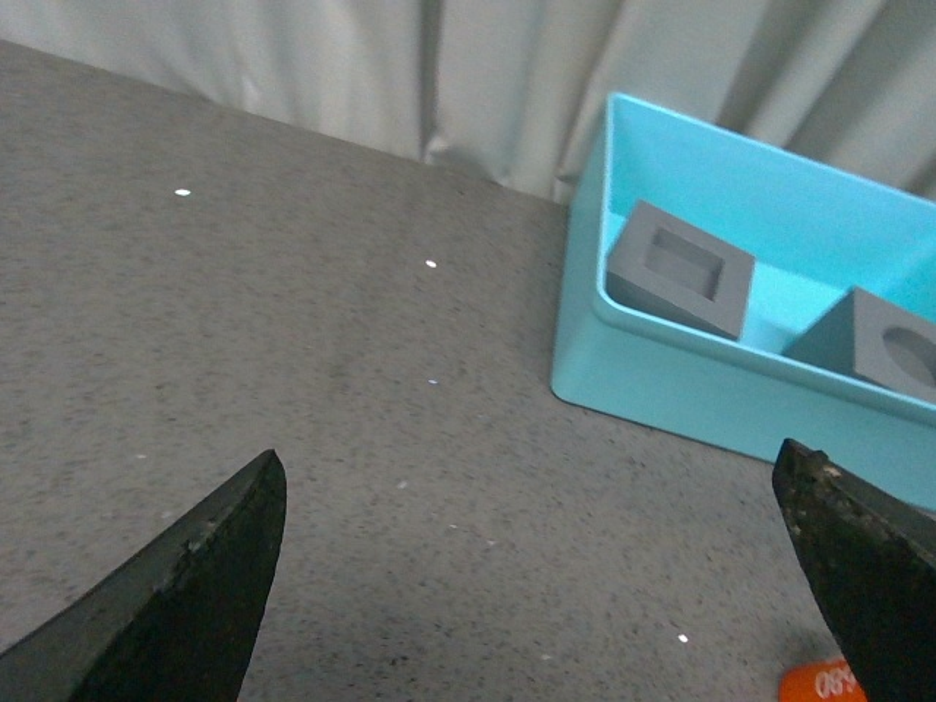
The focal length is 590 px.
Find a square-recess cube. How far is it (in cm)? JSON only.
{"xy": [674, 271], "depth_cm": 37.1}
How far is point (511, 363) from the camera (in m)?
0.399
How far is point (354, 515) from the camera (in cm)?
30.8
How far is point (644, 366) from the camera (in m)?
0.336
